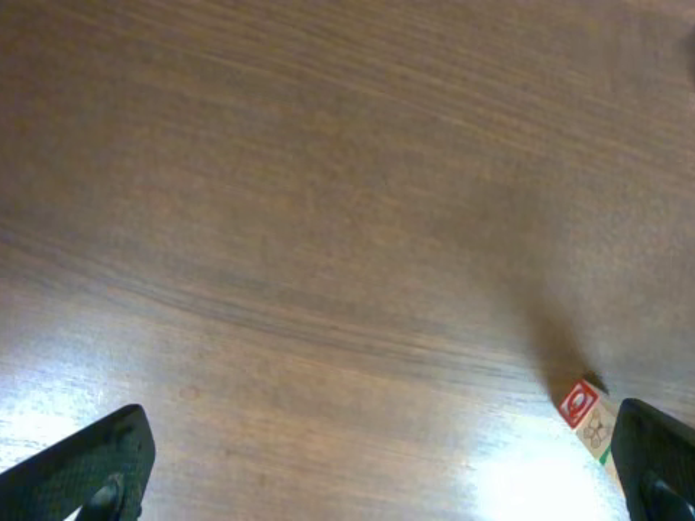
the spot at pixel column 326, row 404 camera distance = 33.7 centimetres.
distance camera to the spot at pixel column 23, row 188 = 31.3 centimetres.
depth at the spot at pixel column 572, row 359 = 32.6 centimetres.
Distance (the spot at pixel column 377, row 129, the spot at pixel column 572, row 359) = 21.3 centimetres.
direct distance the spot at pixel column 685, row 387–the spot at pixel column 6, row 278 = 48.2 centimetres.
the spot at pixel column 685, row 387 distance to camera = 32.8 centimetres.
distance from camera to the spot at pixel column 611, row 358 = 32.5 centimetres.
